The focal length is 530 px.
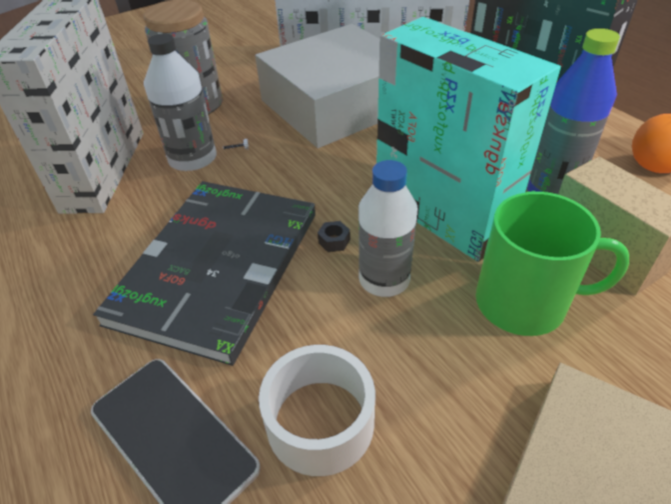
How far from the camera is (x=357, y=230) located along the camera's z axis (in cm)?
61.5

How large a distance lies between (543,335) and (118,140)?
56.6 centimetres

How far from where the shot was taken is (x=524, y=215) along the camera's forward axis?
1.666 ft

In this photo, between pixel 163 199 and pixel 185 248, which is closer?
pixel 185 248

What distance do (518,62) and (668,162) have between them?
0.296 metres

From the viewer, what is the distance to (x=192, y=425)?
17.41 inches

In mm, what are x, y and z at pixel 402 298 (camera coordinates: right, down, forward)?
(69, 47, 542)

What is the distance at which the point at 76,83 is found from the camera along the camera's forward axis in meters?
0.589

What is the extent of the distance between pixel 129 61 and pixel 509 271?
0.799 meters

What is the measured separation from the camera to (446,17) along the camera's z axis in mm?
866

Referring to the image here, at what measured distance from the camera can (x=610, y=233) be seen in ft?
1.733

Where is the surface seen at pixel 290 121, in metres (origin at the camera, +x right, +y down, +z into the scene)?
(-0.067, -0.191, 0.773)

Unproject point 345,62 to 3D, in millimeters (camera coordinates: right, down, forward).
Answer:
(15, -268, 749)

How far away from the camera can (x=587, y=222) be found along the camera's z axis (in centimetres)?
47.0

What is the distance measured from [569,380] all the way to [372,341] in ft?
0.564

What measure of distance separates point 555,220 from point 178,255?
385 mm

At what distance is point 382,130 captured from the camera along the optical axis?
583mm

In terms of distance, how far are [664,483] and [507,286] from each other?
0.595 feet

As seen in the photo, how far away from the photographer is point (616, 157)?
2.282ft
